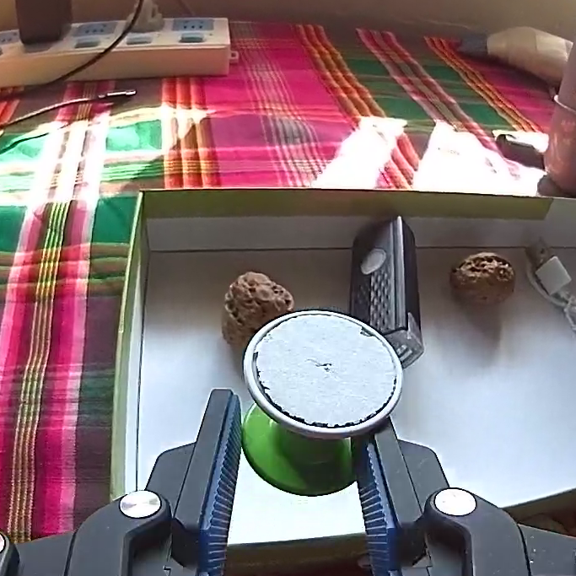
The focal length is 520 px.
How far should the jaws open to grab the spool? 2.9 cm
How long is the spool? 4.3 cm
